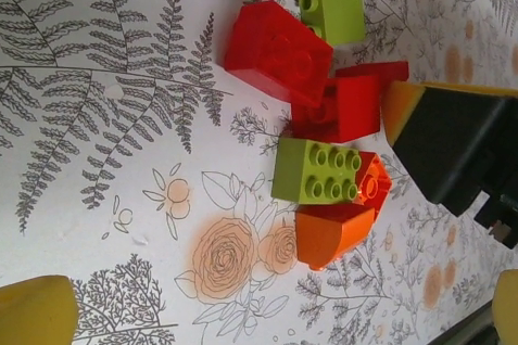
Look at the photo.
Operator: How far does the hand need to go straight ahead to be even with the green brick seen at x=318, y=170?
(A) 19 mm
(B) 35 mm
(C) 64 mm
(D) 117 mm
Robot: (D)
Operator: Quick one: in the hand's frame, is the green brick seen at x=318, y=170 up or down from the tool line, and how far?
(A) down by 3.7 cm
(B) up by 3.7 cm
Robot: (A)
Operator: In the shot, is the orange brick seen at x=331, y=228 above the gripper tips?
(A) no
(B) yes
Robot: (B)
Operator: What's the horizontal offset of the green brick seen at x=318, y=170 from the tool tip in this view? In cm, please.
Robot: Right by 1.9 cm
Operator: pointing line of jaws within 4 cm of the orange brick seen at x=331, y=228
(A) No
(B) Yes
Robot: (A)
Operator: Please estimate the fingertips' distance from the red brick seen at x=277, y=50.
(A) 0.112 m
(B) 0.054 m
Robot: (A)
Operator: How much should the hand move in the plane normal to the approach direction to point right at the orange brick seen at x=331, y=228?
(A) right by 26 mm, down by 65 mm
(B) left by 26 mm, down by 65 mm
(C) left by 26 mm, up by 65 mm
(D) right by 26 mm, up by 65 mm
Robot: (A)
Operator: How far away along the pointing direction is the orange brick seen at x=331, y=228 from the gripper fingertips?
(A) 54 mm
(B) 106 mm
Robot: (B)
